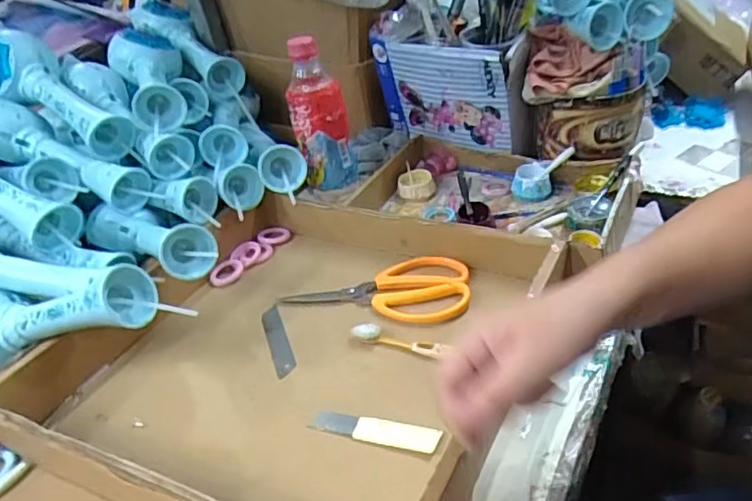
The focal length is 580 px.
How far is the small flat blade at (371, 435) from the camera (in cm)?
44.3
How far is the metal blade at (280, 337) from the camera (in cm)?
53.5
